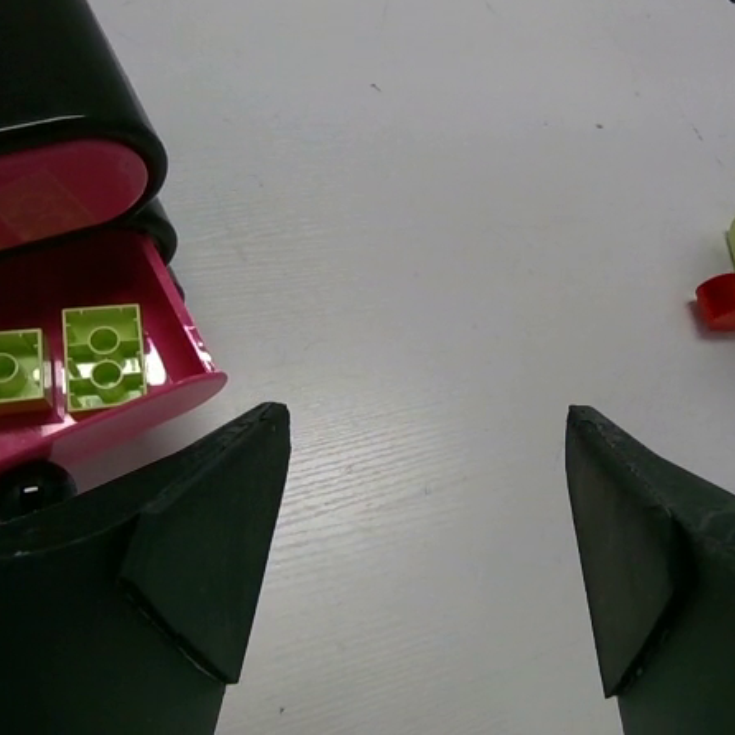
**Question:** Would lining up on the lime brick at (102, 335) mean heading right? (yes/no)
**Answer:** no

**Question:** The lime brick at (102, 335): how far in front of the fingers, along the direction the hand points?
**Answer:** approx. 0.10 metres

